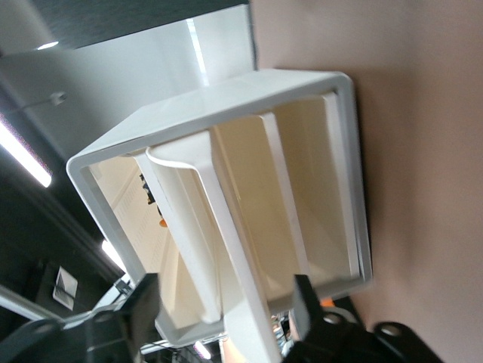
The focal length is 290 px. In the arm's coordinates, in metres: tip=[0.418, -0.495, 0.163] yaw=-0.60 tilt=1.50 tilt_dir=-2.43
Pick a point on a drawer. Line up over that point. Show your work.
Drawer: pixel (226, 220)
Spot straight below the gripper: right of the image
Error right in the image ~ -0.046 m
Error up in the image ~ -0.069 m
Image right, in the arm's axes = (cos(yaw), sin(yaw)) = (cos(-0.60), sin(-0.60)) = (0.825, -0.565)
Image up, in the arm's axes = (-sin(yaw), cos(yaw)) = (0.565, 0.825)
Move = error right * image right + error up * image up = -0.046 * (0.825, -0.565) + (-0.069) * (0.565, 0.825) = (-0.077, -0.031) m
Goal = tip + move = (0.418, -0.495) + (-0.077, -0.031) = (0.341, -0.526) m
Distance to move = sqrt((-0.077)**2 + (-0.031)**2) = 0.083 m
Lined up to begin with (within 0.02 m)? 0.083 >= 0.02, so no
